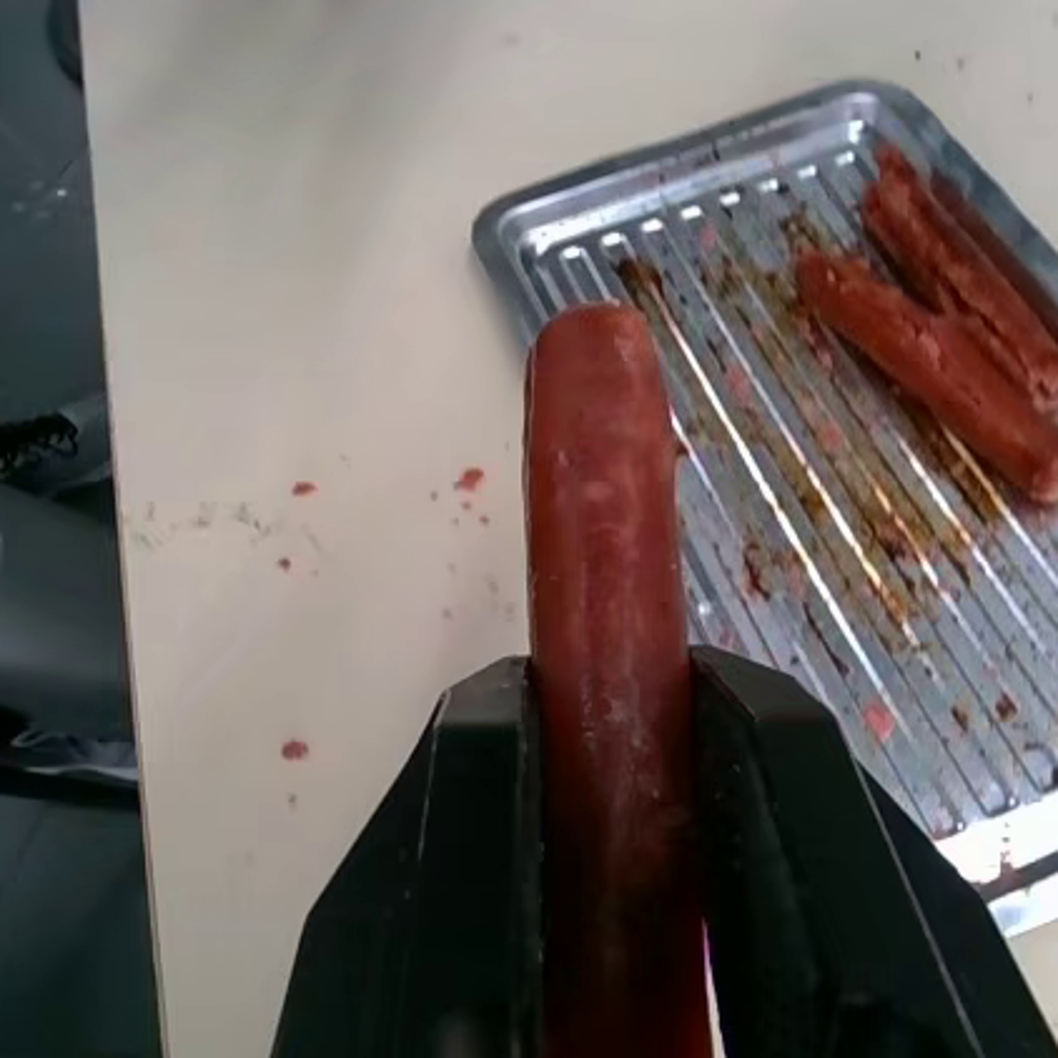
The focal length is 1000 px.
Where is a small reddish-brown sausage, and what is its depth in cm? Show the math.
Location: (933, 251)
Endpoints: (938, 308), (992, 263)
Apparent size = √((992 - 938)² + (308 - 263)²) = 70 px
Real size ≈ 1.8 cm
Depth = focal length · real size / apparent size = 1000 · 1.8 / 70 = 25.7 cm
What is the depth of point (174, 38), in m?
0.335
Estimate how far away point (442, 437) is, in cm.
26.3
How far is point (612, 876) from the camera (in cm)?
8.3
